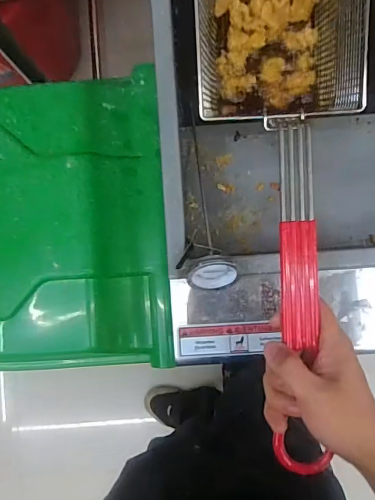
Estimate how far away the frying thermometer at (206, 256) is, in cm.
46.2
